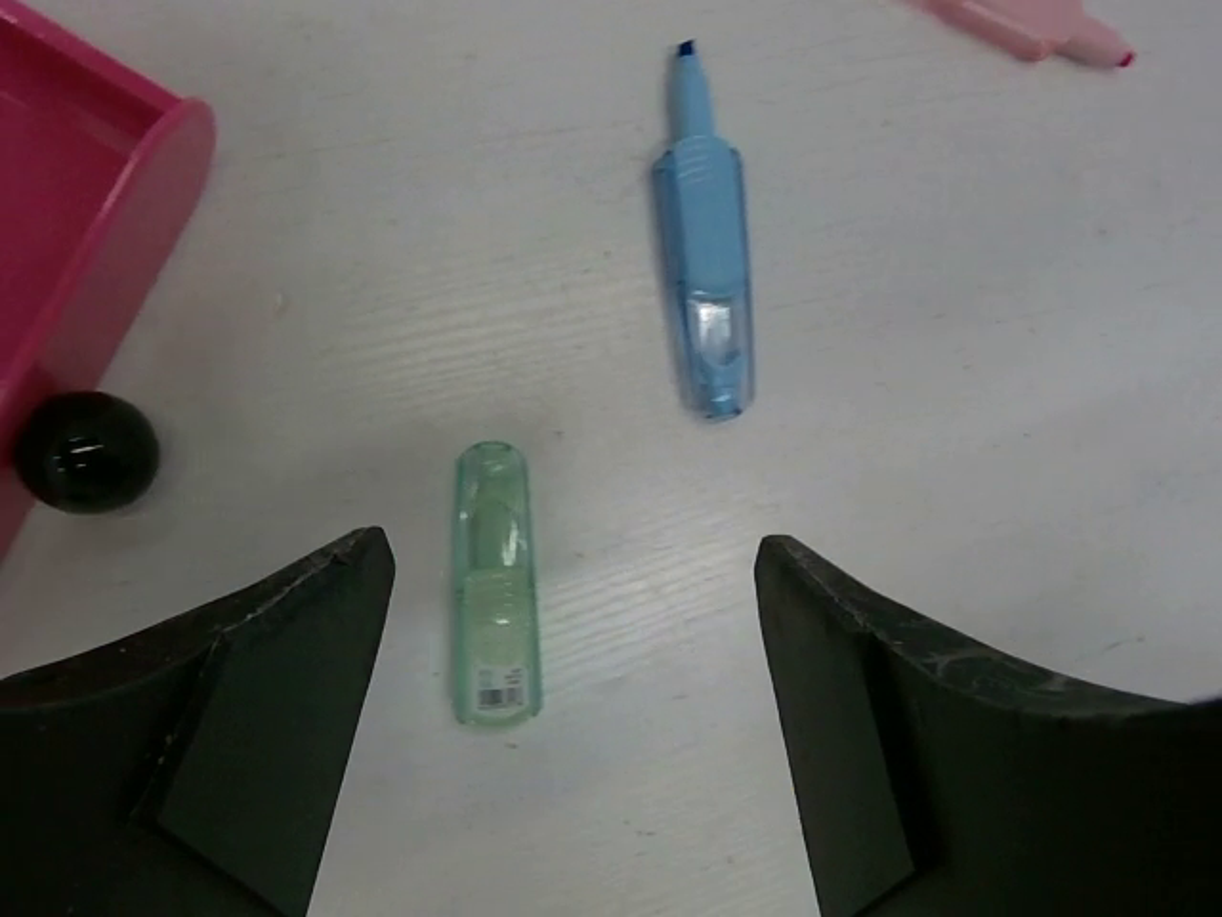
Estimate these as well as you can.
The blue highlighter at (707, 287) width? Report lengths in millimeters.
My estimate is 29 mm.

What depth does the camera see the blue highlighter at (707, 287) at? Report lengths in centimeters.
Close to 23.1 cm.

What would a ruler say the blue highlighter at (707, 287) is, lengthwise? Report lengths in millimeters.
Looks like 118 mm.

